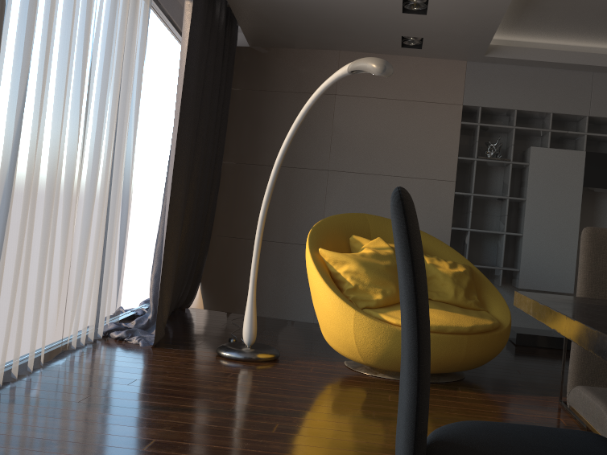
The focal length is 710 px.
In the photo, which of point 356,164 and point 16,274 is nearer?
point 16,274

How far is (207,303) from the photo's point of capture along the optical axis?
6744mm

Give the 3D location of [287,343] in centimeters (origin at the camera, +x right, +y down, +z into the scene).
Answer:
(-11, 85, 525)

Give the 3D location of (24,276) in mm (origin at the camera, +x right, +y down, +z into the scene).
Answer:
(-1324, 230, 3518)

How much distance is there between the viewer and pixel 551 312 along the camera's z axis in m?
1.40

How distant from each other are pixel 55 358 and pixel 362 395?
1732 millimetres

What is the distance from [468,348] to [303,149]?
290 centimetres

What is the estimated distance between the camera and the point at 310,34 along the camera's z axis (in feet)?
19.8

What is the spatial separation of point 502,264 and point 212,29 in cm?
318

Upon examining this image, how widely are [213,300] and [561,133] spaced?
3555 mm

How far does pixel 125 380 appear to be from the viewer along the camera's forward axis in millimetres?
3734

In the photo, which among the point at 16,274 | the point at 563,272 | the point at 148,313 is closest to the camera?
the point at 16,274

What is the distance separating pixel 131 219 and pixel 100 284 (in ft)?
3.03

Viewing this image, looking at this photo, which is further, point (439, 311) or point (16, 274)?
point (439, 311)

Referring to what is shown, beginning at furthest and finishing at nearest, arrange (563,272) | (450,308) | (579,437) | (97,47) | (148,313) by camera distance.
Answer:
1. (563,272)
2. (148,313)
3. (450,308)
4. (97,47)
5. (579,437)

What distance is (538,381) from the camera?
4.57 meters

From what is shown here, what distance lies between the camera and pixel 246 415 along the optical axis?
3.25 meters

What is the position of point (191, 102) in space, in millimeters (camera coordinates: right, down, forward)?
(-774, -871, 4987)

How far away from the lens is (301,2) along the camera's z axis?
204 inches

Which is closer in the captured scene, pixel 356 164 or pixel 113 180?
pixel 113 180

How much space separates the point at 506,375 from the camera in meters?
4.68

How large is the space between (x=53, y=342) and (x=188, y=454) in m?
1.62

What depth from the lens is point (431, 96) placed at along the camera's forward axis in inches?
249
